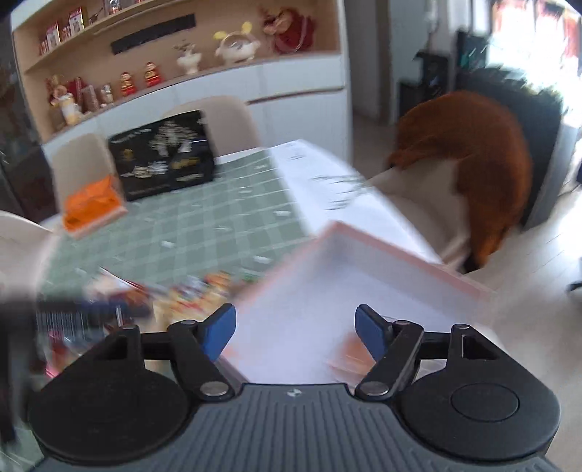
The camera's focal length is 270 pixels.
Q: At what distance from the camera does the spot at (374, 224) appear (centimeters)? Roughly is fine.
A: 39
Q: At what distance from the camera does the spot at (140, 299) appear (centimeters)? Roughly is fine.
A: 30
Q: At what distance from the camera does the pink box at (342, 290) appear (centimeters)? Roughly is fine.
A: 31
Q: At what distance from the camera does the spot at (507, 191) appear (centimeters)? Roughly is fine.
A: 57
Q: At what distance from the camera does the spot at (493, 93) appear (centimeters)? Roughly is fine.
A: 123
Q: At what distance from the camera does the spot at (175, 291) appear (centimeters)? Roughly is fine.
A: 31
